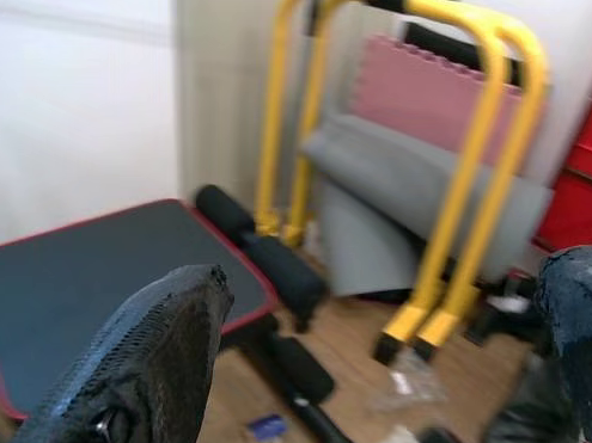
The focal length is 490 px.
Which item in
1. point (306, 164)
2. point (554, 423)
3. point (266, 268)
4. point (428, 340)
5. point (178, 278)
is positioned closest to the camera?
point (178, 278)

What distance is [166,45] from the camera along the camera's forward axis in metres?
1.025

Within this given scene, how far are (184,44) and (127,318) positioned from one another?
108.0cm

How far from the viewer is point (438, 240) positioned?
3.670 ft

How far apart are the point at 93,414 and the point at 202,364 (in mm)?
29

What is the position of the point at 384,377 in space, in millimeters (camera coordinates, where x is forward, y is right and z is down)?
(1110, 204, 361)

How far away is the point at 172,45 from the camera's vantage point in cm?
103.3

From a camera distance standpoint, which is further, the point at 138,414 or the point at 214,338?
the point at 214,338

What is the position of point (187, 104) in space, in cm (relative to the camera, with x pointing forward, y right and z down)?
(113.0, -24.5, -26.6)

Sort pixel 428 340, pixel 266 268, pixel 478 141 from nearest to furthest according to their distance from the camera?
pixel 266 268 → pixel 478 141 → pixel 428 340

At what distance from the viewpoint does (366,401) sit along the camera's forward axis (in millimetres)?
1047

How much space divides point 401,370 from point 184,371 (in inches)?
42.91

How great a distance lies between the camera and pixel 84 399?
0.062m

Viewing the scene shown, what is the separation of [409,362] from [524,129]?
57.1cm

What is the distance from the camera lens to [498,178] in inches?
39.66

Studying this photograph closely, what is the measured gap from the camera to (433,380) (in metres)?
1.084

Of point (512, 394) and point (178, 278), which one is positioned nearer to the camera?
point (178, 278)

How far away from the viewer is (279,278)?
2.100ft

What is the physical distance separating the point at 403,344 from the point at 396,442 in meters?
0.240

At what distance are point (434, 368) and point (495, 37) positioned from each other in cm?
74.3

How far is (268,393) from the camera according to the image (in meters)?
1.047

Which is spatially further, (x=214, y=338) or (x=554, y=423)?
(x=554, y=423)

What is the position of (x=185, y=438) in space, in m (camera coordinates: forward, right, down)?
(0.082, -0.018, 0.036)
